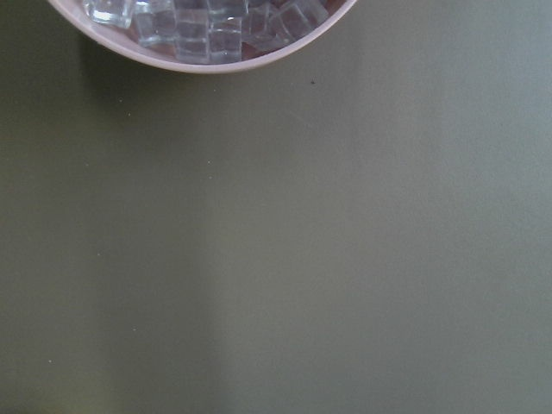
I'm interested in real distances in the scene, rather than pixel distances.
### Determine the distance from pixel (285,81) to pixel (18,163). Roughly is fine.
21 centimeters

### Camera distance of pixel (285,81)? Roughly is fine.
30 centimeters

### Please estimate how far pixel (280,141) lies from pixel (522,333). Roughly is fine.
25 centimeters

